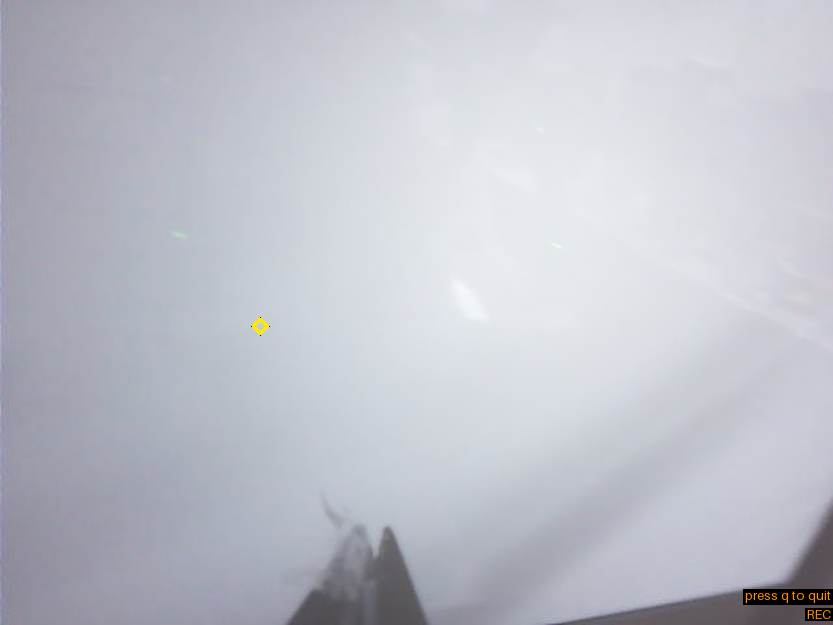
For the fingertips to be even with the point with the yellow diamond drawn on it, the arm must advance 9.9 inches.
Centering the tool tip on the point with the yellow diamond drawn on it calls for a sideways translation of 3.8 inches left.
